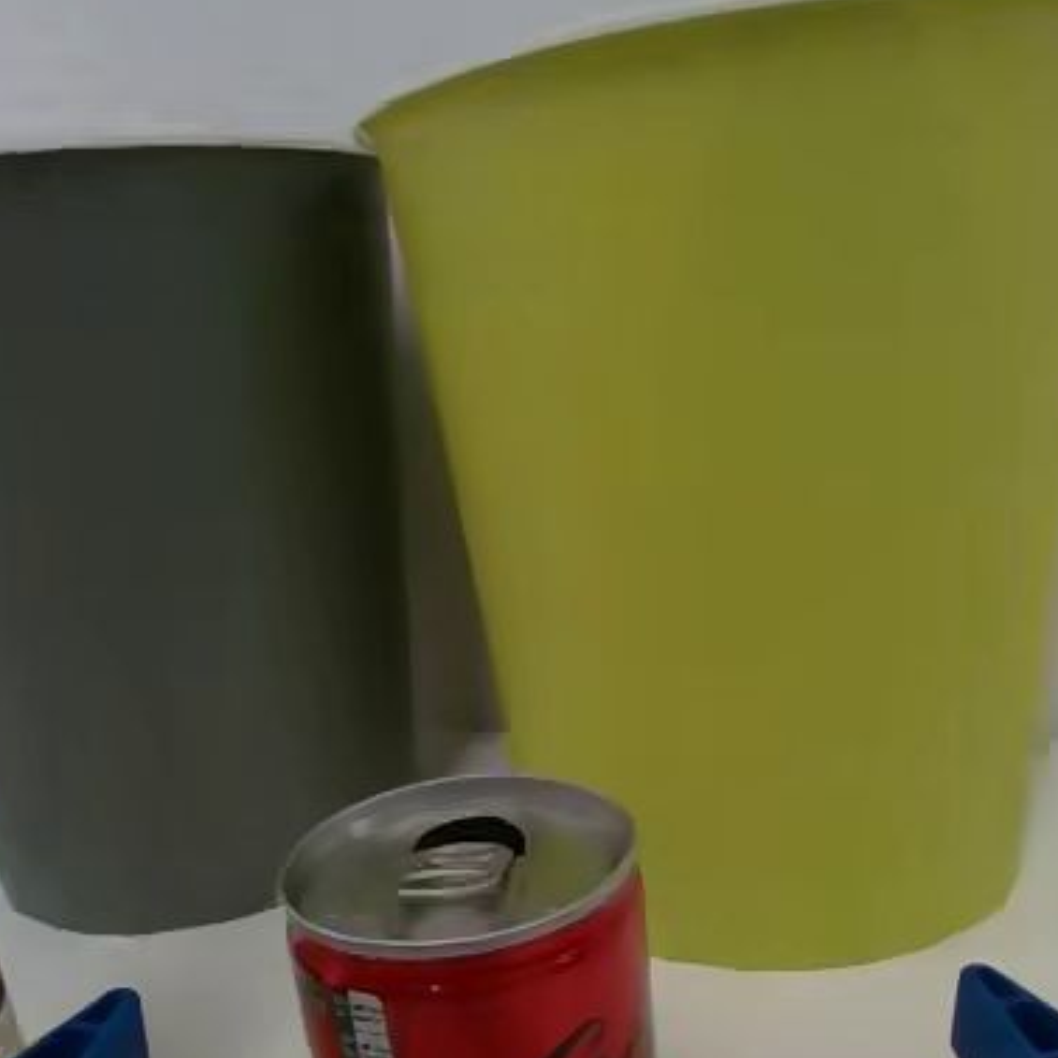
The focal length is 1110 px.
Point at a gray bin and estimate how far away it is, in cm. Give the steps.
Pixel: (141, 529)
Edges: (121, 151), (161, 927)
Apparent size = √((161 − 121)² + (927 − 151)²) = 777 px
Physical size ≈ 22.9 cm
Distance = focal length × physical size / apparent size = 1110 × 22.9 / 777 = 32.7 cm
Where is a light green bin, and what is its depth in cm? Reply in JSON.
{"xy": [764, 427], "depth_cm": 24.3}
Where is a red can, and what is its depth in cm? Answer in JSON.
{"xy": [478, 1008], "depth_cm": 14.1}
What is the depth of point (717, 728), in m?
0.277
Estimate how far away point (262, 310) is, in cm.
30.4
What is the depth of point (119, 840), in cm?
34.4
